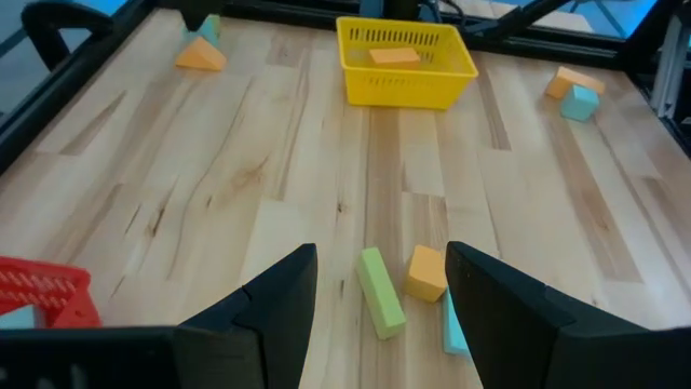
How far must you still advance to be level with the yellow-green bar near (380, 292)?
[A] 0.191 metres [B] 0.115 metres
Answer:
B
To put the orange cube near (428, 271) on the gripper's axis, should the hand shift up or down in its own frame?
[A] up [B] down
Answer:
B
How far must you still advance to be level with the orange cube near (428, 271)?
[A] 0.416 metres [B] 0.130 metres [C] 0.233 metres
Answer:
B
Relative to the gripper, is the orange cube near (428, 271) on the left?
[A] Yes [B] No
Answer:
B
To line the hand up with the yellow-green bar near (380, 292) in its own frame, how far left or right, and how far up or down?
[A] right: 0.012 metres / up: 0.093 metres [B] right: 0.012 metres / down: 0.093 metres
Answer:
B
